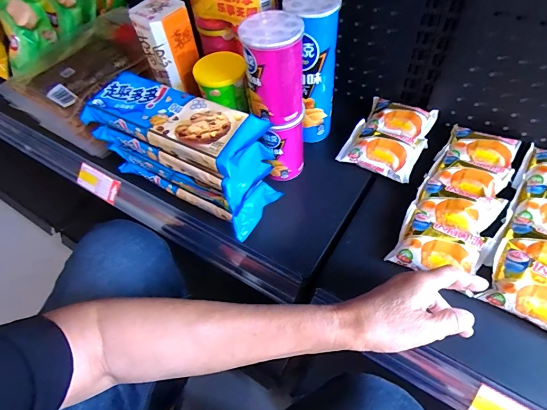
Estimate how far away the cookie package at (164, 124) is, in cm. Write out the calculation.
Opposite edges: (102, 87), (263, 146)
Actual size ≈ 21.3 cm
Size in the image = √((263 - 102)² + (146 - 87)²) = 171 px
Focal length ≈ 350 px
Distance from the camera = focal length × actual size / size in the image = 350 × 21.3 / 171 = 43.6 cm
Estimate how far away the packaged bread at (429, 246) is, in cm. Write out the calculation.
Opposite edges: (400, 229), (479, 267)
Actual size ≈ 10.7 cm
Size in the image = √((479 - 400)² + (267 - 229)²) = 88 px
Distance from the camera = focal length × actual size / size in the image = 350 × 10.7 / 88 = 42.6 cm
